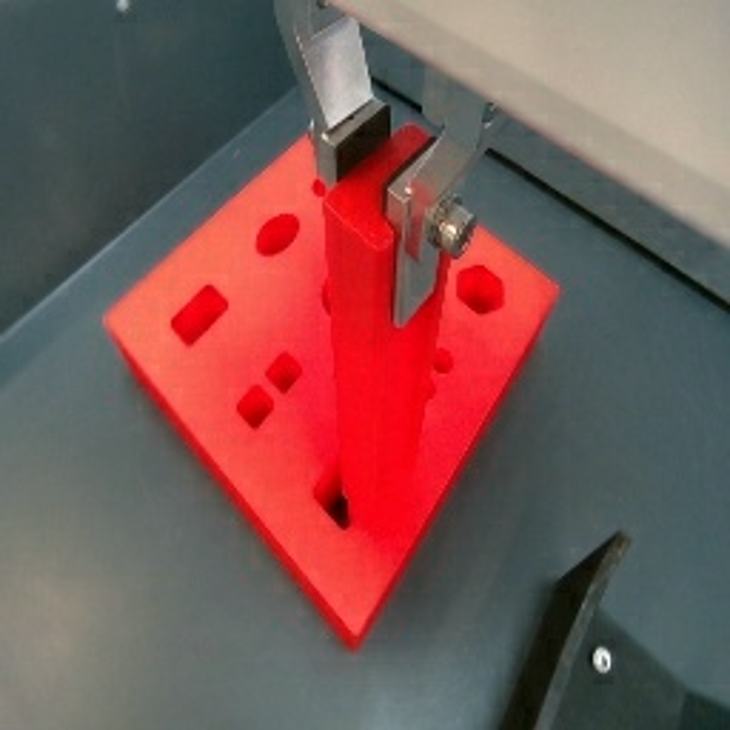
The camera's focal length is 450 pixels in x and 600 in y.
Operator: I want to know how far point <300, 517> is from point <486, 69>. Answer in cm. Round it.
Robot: Estimated: 20 cm.
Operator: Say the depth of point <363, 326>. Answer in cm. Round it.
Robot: It's 14 cm away.
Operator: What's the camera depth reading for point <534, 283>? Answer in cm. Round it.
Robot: Point <534, 283> sits about 32 cm away.
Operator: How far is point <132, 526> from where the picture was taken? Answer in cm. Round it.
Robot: Its depth is about 29 cm.
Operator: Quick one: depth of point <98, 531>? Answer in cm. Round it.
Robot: Roughly 29 cm.
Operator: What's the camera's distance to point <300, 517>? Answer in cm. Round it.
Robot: Roughly 24 cm from the viewpoint.
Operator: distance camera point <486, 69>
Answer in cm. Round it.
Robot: 8 cm or so.
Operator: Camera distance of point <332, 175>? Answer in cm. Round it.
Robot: 13 cm from the camera.
